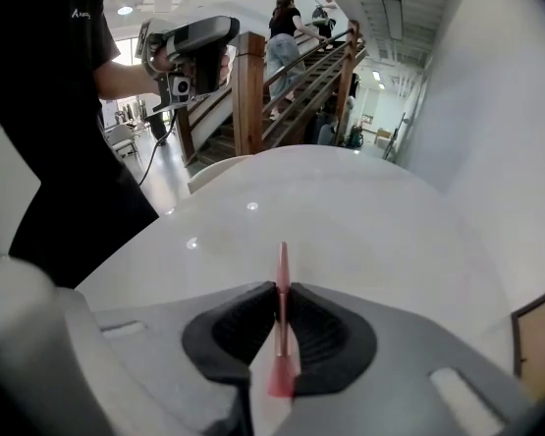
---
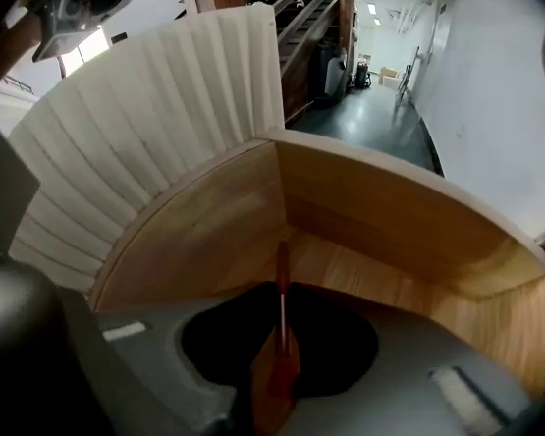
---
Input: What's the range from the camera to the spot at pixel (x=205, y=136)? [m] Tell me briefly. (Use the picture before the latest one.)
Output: About 2.10m from the camera.
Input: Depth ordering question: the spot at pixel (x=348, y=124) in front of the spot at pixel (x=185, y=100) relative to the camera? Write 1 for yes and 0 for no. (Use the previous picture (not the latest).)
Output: 0
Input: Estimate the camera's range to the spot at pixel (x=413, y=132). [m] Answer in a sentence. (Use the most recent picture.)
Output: The depth is 1.18m.
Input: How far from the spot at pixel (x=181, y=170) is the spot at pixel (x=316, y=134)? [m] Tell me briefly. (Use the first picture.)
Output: Around 2.18m.
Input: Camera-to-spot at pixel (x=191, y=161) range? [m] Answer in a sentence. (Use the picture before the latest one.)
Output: The camera is 2.12m from the spot at pixel (x=191, y=161).
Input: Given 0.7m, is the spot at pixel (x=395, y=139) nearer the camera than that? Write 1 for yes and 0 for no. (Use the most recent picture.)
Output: 0
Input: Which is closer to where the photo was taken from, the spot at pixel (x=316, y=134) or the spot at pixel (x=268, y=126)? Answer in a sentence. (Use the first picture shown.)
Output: It's the spot at pixel (x=268, y=126).
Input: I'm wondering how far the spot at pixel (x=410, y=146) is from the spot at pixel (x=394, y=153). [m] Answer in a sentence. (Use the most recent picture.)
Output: I get 0.34m.
